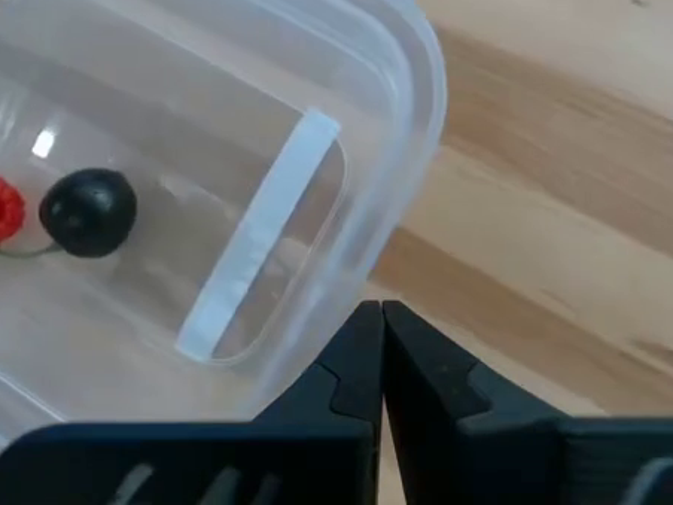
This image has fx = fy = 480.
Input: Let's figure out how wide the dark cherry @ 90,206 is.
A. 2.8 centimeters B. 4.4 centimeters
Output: A
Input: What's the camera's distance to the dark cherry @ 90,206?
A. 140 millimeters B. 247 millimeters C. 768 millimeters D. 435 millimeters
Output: A
